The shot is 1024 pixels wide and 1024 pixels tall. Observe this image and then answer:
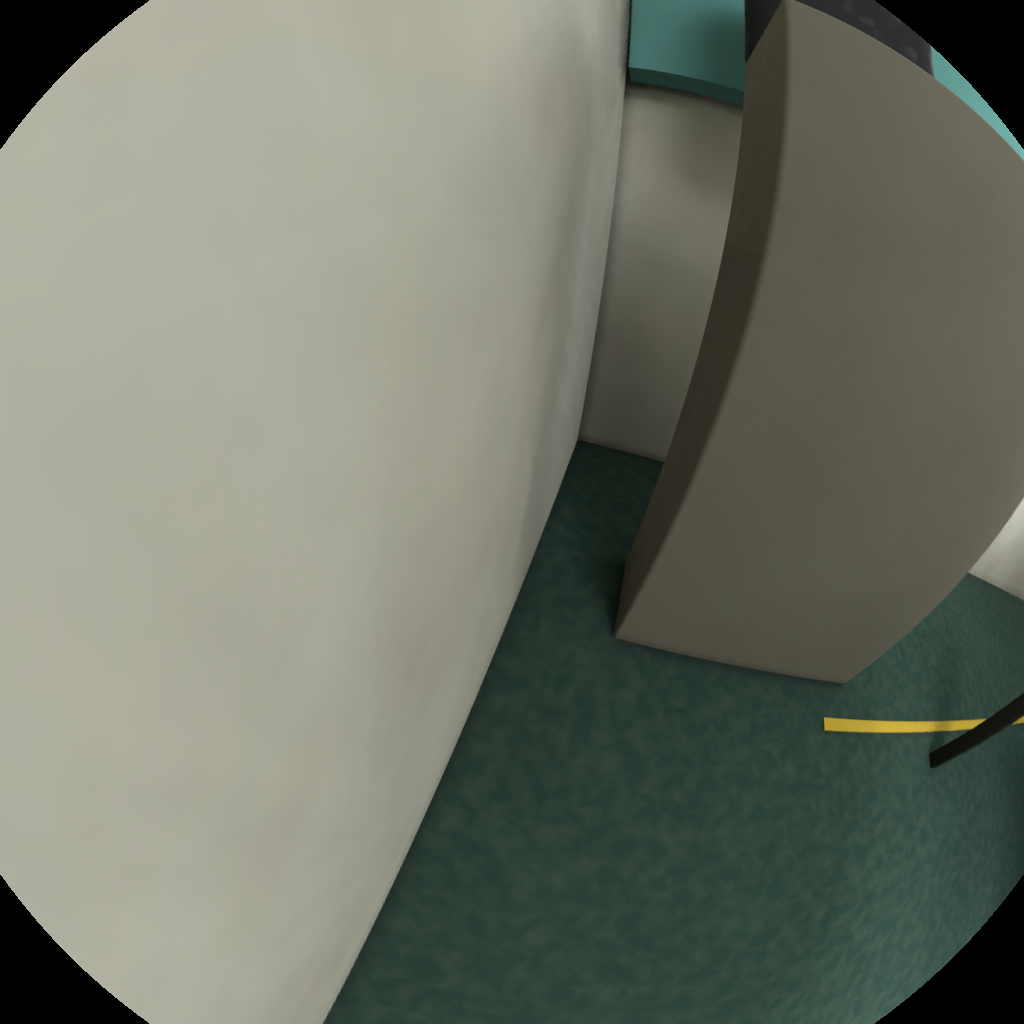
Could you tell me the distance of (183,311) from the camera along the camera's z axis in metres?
0.071

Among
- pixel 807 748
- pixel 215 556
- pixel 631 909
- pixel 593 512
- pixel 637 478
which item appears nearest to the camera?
pixel 215 556

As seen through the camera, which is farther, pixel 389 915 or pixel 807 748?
pixel 807 748

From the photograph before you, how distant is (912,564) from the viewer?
1.494 ft

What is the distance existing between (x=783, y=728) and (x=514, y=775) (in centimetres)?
69.9

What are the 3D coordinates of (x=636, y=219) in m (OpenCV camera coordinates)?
(0.410, -0.963, 0.937)

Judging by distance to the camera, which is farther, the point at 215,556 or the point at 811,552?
the point at 811,552

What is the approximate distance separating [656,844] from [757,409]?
832 mm

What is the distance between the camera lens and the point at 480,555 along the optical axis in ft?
1.637

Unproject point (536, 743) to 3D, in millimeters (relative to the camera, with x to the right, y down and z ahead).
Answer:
(52, 495, 703)

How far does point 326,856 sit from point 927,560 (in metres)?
1.072

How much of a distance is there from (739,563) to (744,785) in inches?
21.55

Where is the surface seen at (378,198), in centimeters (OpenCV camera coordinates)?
(-6.3, -14.8, 12.7)

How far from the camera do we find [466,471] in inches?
14.25

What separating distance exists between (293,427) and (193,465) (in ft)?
0.164

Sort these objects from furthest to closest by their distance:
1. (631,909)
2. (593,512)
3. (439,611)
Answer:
(593,512) → (631,909) → (439,611)

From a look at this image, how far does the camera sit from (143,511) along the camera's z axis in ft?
0.252

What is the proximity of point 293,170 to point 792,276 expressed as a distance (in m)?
0.511

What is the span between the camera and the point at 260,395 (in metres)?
0.115

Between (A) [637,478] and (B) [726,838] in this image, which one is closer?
(B) [726,838]

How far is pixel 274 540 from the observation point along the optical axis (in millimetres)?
142

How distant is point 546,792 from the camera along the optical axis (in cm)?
62.2

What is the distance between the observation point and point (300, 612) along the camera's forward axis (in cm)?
16.8
